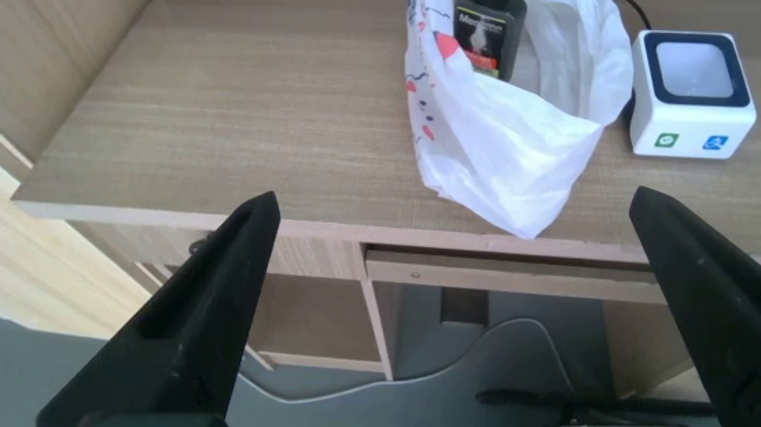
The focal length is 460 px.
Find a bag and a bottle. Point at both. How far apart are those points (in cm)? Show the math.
Bag: pixel (507, 135), depth ≈ 29.7 cm
Bottle: pixel (491, 8), depth ≈ 38.1 cm
Gap across the image ≈ 12.4 cm
Depth gap = 38.1 - 29.7 = 8.4 cm
Distance = √(gap across the image² + depth gap²) = √(12.4² + 8.4²) = 15.0 cm
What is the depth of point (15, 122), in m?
0.425
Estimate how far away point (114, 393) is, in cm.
6.9
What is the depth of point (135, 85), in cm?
47.2
